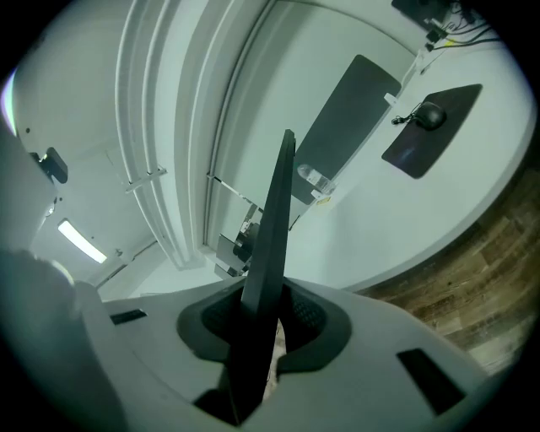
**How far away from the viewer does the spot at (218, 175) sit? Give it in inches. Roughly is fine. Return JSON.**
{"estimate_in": 55}

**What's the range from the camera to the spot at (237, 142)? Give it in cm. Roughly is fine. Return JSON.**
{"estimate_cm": 105}

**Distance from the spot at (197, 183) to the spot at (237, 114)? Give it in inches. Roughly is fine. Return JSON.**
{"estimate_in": 34}

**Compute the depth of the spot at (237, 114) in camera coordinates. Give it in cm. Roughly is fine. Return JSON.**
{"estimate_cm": 89}

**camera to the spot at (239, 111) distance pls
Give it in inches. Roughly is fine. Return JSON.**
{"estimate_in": 34}

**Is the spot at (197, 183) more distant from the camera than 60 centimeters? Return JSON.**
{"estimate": true}

